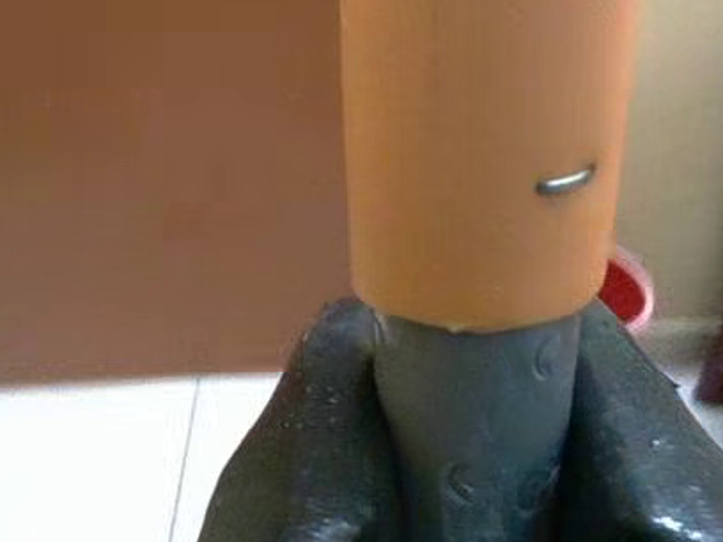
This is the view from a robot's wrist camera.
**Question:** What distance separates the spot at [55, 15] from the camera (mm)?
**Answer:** About 869 mm

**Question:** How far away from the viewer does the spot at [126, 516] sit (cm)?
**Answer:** About 99.4 cm

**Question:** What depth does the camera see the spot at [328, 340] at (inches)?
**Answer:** About 2.9 in

